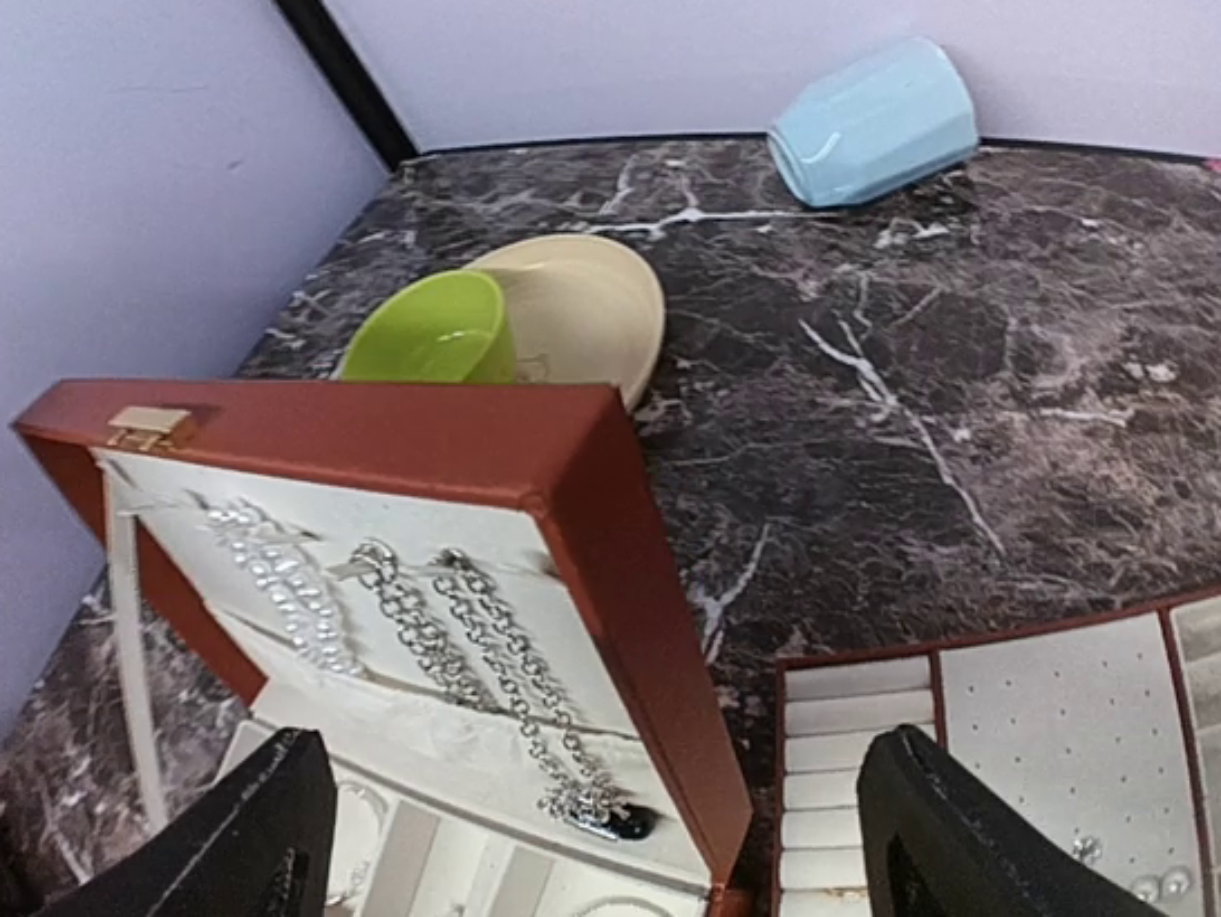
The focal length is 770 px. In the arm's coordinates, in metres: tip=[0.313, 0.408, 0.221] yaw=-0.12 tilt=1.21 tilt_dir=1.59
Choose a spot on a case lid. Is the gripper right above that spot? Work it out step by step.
Case lid: pixel (517, 475)
Spot straight below the gripper: (796, 876)
Offset right in the image ≈ -0.006 m
Offset up in the image ≈ 0.042 m
Image right, in the arm's axes = (cos(yaw), sin(yaw)) = (cos(-0.12), sin(-0.12)) = (0.993, -0.120)
Image up, in the arm's axes = (-sin(yaw), cos(yaw)) = (0.120, 0.993)
Move = offset right × image right + offset up × image up = -0.006 × (0.993, -0.120) + 0.042 × (0.120, 0.993) = (-0.001, 0.042) m
Goal = tip + move = (0.313, 0.408) + (-0.001, 0.042) = (0.312, 0.450) m
Distance to move = √((-0.001)² + 0.042²) = 0.042 m
Lined up (within 0.02 m)? 0.042 ≥ 0.02, so no
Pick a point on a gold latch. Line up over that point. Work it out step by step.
Gold latch: pixel (139, 428)
Spot straight below the gripper: (796, 876)
Offset right in the image ≈ -0.117 m
Offset up in the image ≈ 0.083 m
Image right, in the arm's axes = (cos(yaw), sin(yaw)) = (cos(-0.12), sin(-0.12)) = (0.993, -0.120)
Image up, in the arm's axes = (-sin(yaw), cos(yaw)) = (0.120, 0.993)
Move = offset right × image right + offset up × image up = -0.117 × (0.993, -0.120) + 0.083 × (0.120, 0.993) = (-0.106, 0.096) m
Goal = tip + move = (0.313, 0.408) + (-0.106, 0.096) = (0.207, 0.504) m
Distance to move = √((-0.106)² + 0.096²) = 0.143 m
Lined up before the move (within 0.02 m)? 0.143 ≥ 0.02, so no
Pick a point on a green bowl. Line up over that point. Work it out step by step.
Green bowl: pixel (443, 329)
Spot straight below the gripper: (796, 876)
Offset right in the image ≈ -0.171 m
Offset up in the image ≈ 0.326 m
Image right, in the arm's axes = (cos(yaw), sin(yaw)) = (cos(-0.12), sin(-0.12)) = (0.993, -0.120)
Image up, in the arm's axes = (-sin(yaw), cos(yaw)) = (0.120, 0.993)
Move = offset right × image right + offset up × image up = -0.171 × (0.993, -0.120) + 0.326 × (0.120, 0.993) = (-0.131, 0.344) m
Goal = tip + move = (0.313, 0.408) + (-0.131, 0.344) = (0.182, 0.752) m
Distance to move = √((-0.131)² + 0.344²) = 0.368 m
Lined up before the move (within 0.02 m)? 0.368 ≥ 0.02, so no
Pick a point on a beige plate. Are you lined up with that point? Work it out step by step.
Beige plate: pixel (582, 296)
Spot straight below the gripper: (796, 876)
Offset right in the image ≈ -0.083 m
Offset up in the image ≈ 0.337 m
Image right, in the arm's axes = (cos(yaw), sin(yaw)) = (cos(-0.12), sin(-0.12)) = (0.993, -0.120)
Image up, in the arm's axes = (-sin(yaw), cos(yaw)) = (0.120, 0.993)
Move = offset right × image right + offset up × image up = -0.083 × (0.993, -0.120) + 0.337 × (0.120, 0.993) = (-0.042, 0.345) m
Goal = tip + move = (0.313, 0.408) + (-0.042, 0.345) = (0.271, 0.753) m
Distance to move = √((-0.042)² + 0.345²) = 0.348 m
Lined up (within 0.02 m)? 0.348 ≥ 0.02, so no
